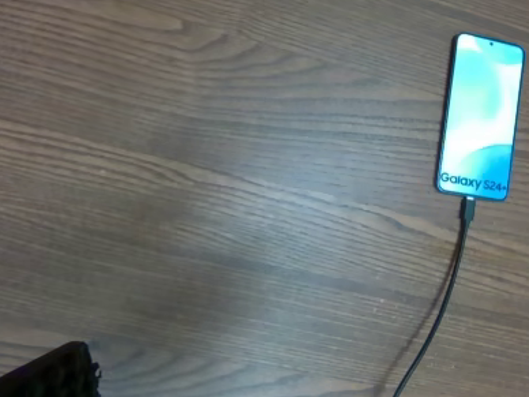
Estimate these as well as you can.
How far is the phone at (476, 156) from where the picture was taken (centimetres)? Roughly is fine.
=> roughly 43 cm
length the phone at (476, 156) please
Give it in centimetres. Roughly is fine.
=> roughly 16 cm
